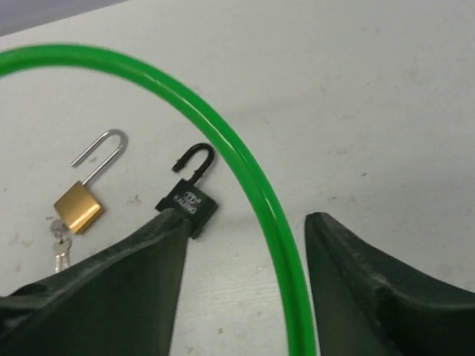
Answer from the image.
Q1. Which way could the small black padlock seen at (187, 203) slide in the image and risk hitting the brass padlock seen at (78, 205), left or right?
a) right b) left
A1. b) left

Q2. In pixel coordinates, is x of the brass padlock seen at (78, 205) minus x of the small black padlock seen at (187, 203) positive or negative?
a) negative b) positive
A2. a) negative

